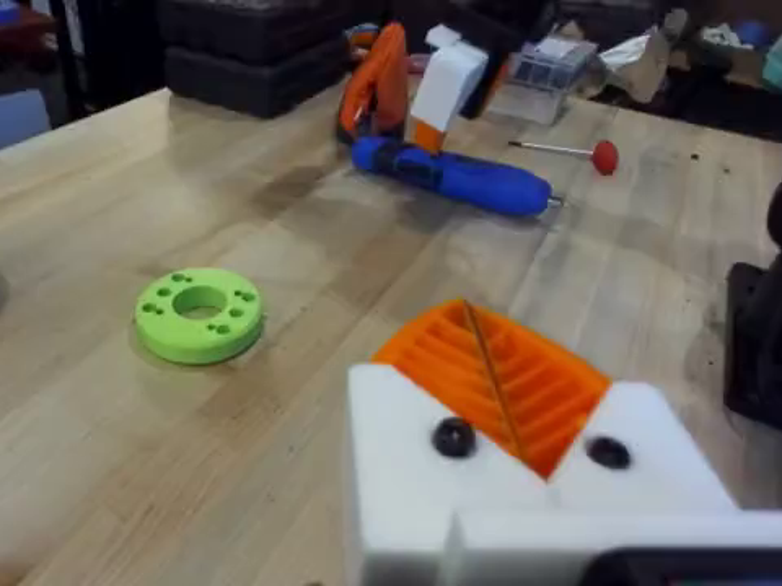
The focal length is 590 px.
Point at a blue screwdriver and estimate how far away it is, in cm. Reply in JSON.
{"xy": [494, 186], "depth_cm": 56.5}
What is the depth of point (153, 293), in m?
0.423
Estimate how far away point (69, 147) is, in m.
0.647
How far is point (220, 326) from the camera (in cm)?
40.1
